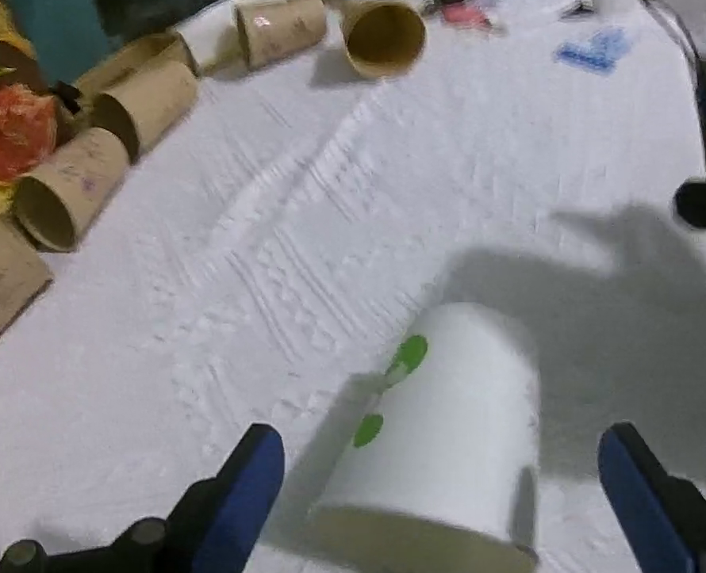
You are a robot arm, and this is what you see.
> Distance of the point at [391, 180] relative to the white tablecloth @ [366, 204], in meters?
0.026 m
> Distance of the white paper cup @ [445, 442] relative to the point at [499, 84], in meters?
0.326 m
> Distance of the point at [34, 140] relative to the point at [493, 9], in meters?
0.455 m
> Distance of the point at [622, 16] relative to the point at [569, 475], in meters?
0.500 m
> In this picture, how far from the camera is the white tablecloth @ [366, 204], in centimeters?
29.3 cm
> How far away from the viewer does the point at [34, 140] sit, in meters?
0.332 m
